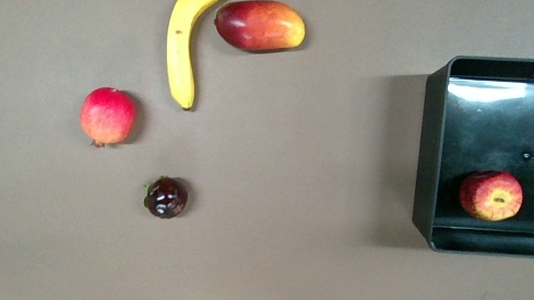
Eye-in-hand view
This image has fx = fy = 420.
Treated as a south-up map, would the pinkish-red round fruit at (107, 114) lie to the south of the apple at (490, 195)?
Yes
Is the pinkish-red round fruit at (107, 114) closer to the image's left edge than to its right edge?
Yes
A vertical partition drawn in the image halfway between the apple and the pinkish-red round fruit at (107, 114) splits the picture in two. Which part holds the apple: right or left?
Right
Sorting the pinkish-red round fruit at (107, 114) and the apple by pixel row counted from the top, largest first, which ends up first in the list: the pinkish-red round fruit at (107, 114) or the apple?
The apple
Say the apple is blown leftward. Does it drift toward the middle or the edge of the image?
The middle
